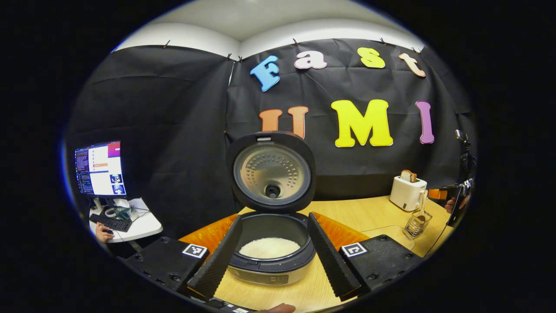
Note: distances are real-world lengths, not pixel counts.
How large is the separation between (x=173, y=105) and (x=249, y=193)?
77.2cm

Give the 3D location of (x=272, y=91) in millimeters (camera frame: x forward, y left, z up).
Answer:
(798, 31, 486)

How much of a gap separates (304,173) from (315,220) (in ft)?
0.585

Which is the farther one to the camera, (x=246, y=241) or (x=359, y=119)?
(x=359, y=119)

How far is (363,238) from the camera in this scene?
0.237ft

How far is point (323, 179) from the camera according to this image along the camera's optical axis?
2.270 ft

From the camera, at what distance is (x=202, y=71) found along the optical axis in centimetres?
69.9

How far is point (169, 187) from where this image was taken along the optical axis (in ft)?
2.042

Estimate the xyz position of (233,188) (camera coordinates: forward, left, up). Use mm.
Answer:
(343, 113, -91)

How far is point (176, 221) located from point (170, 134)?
62.6 centimetres

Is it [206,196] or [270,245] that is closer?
[270,245]

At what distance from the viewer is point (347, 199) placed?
0.676 m

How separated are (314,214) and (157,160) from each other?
2.788ft

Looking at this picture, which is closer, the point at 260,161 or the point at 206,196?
the point at 260,161

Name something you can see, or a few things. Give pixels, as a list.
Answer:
- opened cooker (271,256)

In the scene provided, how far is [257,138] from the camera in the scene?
272 mm

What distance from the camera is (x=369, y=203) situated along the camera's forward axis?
0.556m

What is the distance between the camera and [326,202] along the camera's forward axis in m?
0.677
